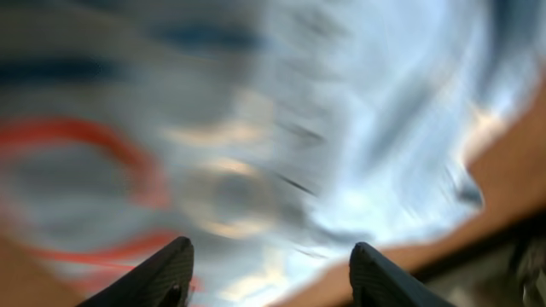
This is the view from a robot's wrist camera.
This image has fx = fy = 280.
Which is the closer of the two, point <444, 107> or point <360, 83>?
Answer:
Point <360, 83>
